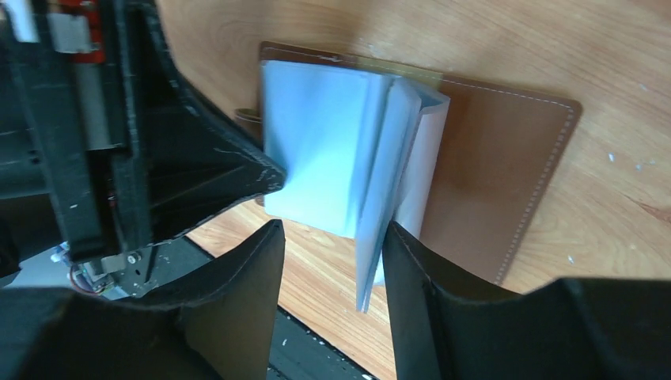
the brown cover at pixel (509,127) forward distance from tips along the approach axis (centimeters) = 4.1
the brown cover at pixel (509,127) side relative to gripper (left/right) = right
